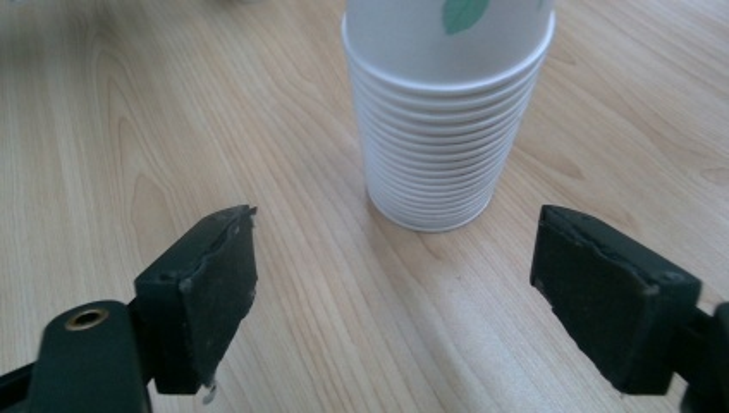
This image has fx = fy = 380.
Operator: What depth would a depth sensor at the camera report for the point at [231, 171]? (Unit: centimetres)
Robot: 23.4 cm
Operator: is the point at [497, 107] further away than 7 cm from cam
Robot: yes
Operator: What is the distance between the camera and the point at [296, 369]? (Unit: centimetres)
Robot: 17.4 cm
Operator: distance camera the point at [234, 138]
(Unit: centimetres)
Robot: 24.7 cm
